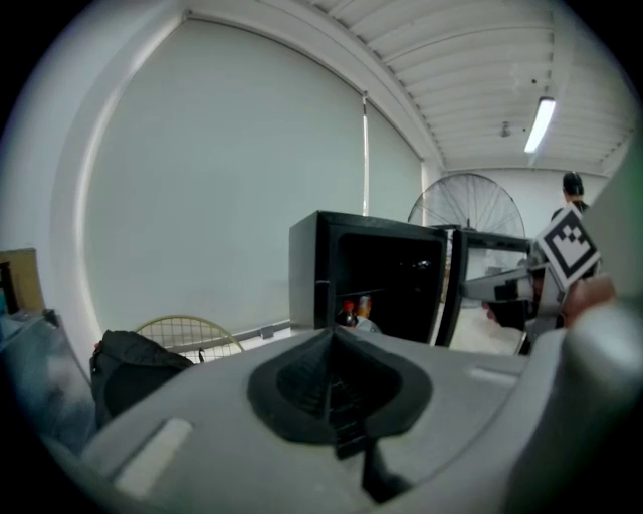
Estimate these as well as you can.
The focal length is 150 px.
**Depth ordering question: the spot at pixel (217, 326) in front of the spot at pixel (216, 293) relative to the camera?**
Yes.

**Depth ordering question: the spot at pixel (375, 141) in front of the spot at pixel (327, 198) relative to the camera?**
No.

**Depth ordering question: the spot at pixel (299, 173) in front of the spot at pixel (366, 298) relative to the camera?**
No.

**If I'm looking through this camera, how far away is the spot at pixel (360, 127)? Use a full sentence.**
The spot at pixel (360, 127) sits 111.0 cm from the camera.

**I need the actual distance from the spot at pixel (299, 173) to the spot at pixel (366, 298), not the on-screen one. Reply in plain English.**
Straight-line distance, the spot at pixel (299, 173) to the spot at pixel (366, 298): 76.7 cm.

